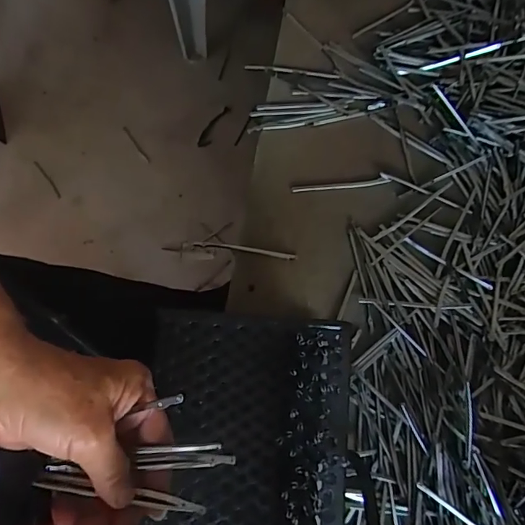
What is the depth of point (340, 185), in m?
0.47
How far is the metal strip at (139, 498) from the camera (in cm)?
27.7
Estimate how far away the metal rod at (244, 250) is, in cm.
45.5
